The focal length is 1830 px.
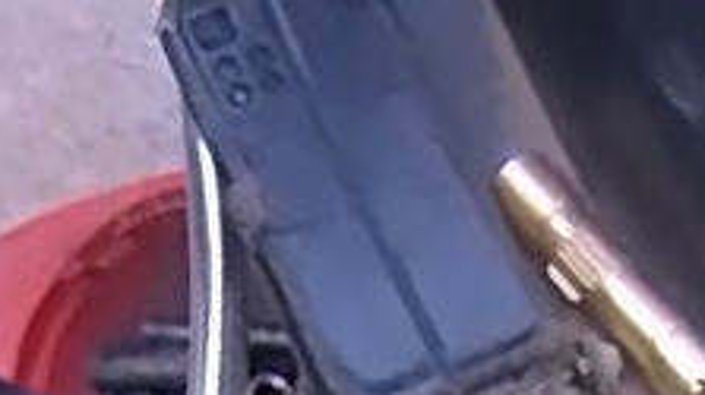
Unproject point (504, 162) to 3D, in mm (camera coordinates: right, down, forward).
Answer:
(51, -12, 619)

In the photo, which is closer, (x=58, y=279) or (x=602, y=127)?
(x=602, y=127)

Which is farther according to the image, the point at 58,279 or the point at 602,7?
the point at 58,279

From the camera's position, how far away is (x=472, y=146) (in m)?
0.620

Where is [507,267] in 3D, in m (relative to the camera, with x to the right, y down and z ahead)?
(0.051, 0.023, 0.604)

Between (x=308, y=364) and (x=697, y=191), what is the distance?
137mm

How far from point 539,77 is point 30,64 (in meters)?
0.636

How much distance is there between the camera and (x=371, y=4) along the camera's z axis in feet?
2.062

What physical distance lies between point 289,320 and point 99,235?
30.4 centimetres

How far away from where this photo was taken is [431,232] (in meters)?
0.606

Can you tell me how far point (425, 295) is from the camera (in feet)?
1.969

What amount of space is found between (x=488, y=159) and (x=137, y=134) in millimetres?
547

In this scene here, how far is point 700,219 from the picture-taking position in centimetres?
59.7

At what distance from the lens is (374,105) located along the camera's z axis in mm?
617

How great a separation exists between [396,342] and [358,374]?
0.016 meters

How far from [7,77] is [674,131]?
0.697 meters

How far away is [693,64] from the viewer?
56.8cm

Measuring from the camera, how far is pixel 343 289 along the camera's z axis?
1.971 feet

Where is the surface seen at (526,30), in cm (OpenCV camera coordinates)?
(6.0, -5.8, 63.2)

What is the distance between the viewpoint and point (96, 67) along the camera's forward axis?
1.178m
